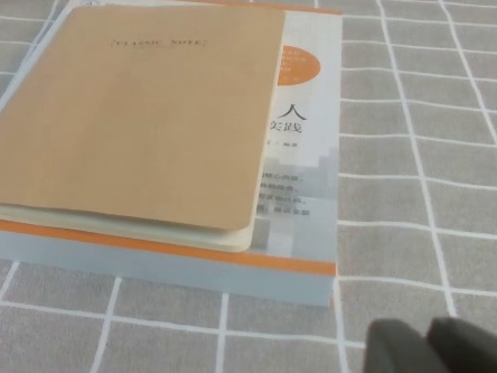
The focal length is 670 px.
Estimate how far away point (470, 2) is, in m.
0.51
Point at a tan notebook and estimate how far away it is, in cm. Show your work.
Location: (136, 122)
Edges: (12, 98), (265, 131)
Size in the image = √((265 - 12)² + (131 - 98)²) = 255 px
True size ≈ 13.7 cm
Depth = focal length × true size / size in the image = 670 × 13.7 / 255 = 36.0 cm
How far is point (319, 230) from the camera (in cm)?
30.1
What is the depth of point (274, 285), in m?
0.29
